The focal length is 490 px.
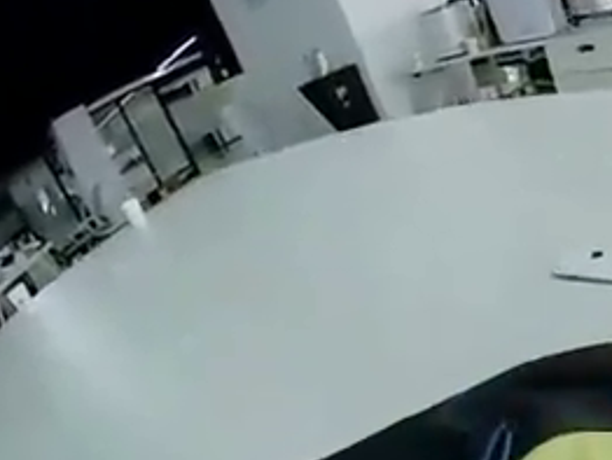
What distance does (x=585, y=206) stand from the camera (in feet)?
1.218

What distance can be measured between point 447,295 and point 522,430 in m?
0.161

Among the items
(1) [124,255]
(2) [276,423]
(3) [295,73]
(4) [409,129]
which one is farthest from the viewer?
(3) [295,73]

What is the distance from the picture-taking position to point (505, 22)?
6.584 feet

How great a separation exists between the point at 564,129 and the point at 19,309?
1.435 m

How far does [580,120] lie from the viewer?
0.606m

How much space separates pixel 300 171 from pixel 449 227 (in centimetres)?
60.4

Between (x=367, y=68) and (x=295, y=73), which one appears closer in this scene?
(x=367, y=68)

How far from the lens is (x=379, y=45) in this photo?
2.603 m

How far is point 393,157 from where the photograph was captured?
2.560 ft

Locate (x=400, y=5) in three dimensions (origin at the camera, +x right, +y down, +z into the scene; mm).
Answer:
(493, -1368, 2702)

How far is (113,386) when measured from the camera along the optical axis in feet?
1.532

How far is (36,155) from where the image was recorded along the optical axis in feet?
17.555

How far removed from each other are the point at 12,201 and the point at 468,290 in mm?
6120

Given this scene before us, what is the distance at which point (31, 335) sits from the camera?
931 mm

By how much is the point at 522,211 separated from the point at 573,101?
439 mm

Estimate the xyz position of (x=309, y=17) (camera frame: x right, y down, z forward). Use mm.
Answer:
(-21, -1229, 2648)

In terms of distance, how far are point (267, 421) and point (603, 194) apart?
0.336 metres

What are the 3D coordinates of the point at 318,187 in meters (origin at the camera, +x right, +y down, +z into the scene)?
(0.020, -0.068, 0.799)

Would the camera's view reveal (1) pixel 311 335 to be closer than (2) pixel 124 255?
Yes

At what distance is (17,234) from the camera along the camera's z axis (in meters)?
5.197

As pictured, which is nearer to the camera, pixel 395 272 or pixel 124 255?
pixel 395 272

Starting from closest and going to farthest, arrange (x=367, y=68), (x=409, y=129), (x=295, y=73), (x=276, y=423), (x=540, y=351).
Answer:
(x=540, y=351), (x=276, y=423), (x=409, y=129), (x=367, y=68), (x=295, y=73)
